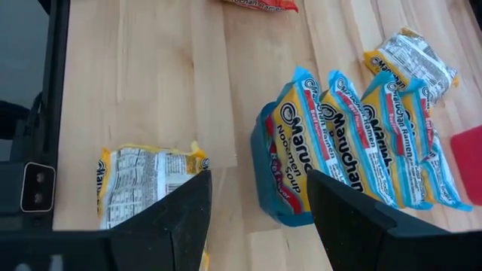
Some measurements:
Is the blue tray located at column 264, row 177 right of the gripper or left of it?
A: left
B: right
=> B
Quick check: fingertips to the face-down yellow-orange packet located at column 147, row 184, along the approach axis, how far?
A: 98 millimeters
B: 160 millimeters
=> A
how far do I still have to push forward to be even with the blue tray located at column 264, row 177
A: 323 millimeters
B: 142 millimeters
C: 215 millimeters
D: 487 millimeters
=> B
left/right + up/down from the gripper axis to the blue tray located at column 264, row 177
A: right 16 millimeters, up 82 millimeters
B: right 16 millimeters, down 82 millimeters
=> B
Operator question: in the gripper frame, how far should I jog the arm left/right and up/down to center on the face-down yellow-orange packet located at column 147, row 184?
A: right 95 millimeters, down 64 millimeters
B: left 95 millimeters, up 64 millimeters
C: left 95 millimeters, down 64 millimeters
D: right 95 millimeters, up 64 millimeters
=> C
